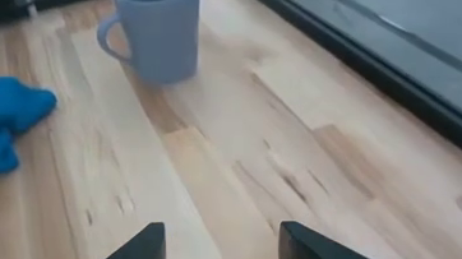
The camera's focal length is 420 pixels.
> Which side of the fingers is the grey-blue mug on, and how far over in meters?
0.025 m left
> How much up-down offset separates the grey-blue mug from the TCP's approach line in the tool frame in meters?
0.032 m up
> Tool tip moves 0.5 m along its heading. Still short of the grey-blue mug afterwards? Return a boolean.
False
